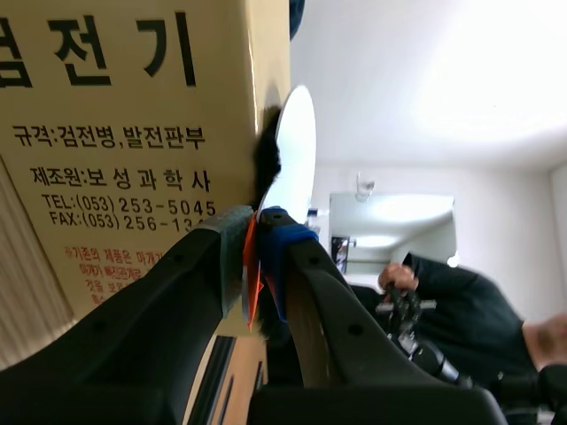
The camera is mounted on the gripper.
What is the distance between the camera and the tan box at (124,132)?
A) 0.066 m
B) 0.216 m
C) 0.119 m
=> C
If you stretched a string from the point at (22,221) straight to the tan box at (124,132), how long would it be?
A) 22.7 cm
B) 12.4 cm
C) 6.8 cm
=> C
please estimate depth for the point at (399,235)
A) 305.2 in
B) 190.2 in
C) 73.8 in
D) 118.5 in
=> D
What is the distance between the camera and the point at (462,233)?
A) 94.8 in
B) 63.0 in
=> A
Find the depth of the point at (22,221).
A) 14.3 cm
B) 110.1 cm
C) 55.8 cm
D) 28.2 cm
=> A
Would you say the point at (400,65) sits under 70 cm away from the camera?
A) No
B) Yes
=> A
